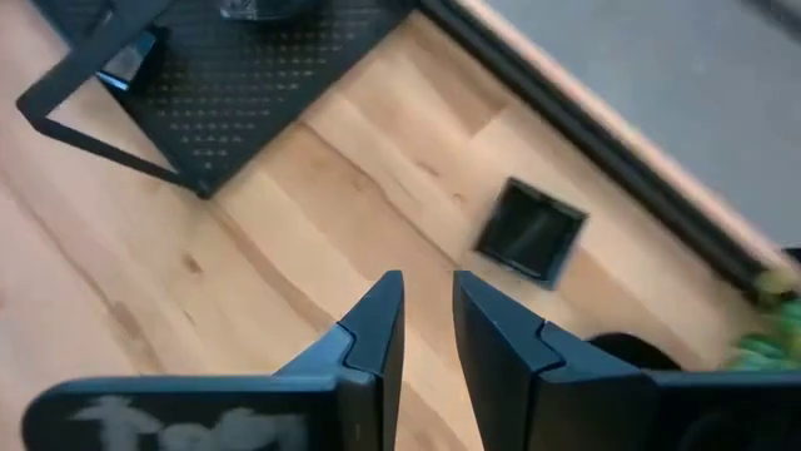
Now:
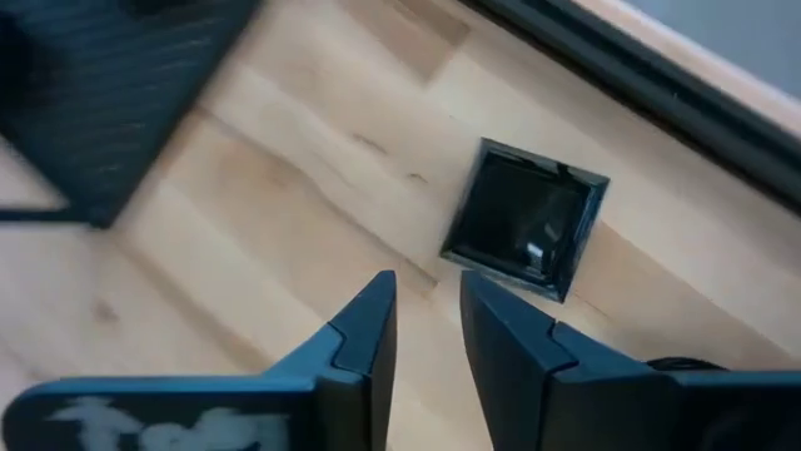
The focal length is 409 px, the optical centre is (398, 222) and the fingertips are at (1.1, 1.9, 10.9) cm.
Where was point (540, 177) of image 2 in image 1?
[544, 208]
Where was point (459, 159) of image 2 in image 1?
[491, 189]
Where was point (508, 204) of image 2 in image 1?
[521, 223]
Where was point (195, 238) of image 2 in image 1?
[281, 217]
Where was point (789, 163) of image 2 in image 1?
[693, 220]
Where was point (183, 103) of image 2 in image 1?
[289, 115]
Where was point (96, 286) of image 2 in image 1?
[189, 242]
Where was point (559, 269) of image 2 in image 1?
[550, 271]
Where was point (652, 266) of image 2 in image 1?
[610, 279]
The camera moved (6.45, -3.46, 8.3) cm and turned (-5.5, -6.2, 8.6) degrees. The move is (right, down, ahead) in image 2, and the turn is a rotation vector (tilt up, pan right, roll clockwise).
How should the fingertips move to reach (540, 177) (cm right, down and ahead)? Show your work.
Match in image 1: (544, 208)
Lens distortion: small
Without the rotation = (544, 208) rotated by (5.5, 6.2, -8.6) degrees = (591, 141)
Shift in x = 591 - 540 = 51 px
Pixels from centre = 591 - 398 = 193 px
Depth = (focal length · move right - pixels from centre · move ahead) / shift = (409 · 6.45 - 193 · 8.3) / 51 = (2638.05 - 1601.9) / 51 = 1036.15 / 51 = 20.3 cm
Right of the camera = (x - centre x) · depth / focal length = (540 - 398) · 20.3 / 409 = 7.0 cm
Down from the camera = (y - centre y) · depth / focal length = (177 - 222) · 20.3 / 409 = -2.2 cm
Offset = (right, down, depth) - fingertips = (7.0, -2.2, 20.3) - (1.1, 1.9, 10.9) = (5.9, -4.1, 9.4) cm
Would the fingertips close on that exact spot? no
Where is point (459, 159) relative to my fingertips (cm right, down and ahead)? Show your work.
Match in image 1: (491, 189)
Lens distortion: small
Without the rotation = (491, 189) rotated by (5.5, 6.2, -8.6) degrees = (531, 130)
Shift in x = 531 - 459 = 72 px
Pixels from centre = 531 - 398 = 133 px
Depth = (focal length · move right - pixels from centre · move ahead) / shift = (409 · 6.45 - 133 · 8.3) / 72 = (2638.05 - 1103.9) / 72 = 1534.15 / 72 = 21.3 cm
Right of the camera = (x - centre x) · depth / focal length = (459 - 398) · 21.3 / 409 = 3.2 cm
Down from the camera = (y - centre y) · depth / focal length = (159 - 222) · 21.3 / 409 = -3.3 cm
Offset = (right, down, depth) - fingertips = (3.2, -3.3, 21.3) - (1.1, 1.9, 10.9) = (2.1, -5.2, 10.4) cm
Would the fingertips close on that exact spot? no
